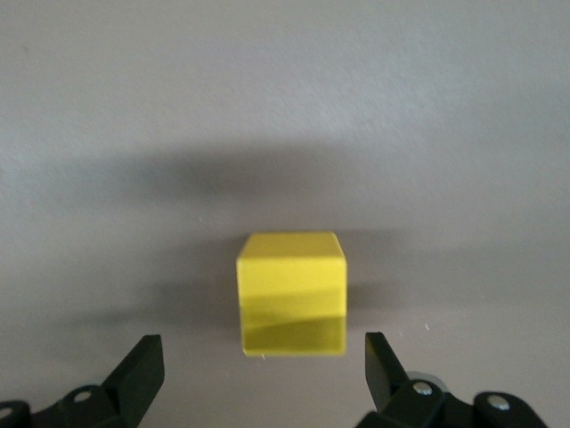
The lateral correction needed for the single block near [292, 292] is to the right.
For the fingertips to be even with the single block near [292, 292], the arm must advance 0.006 meters.
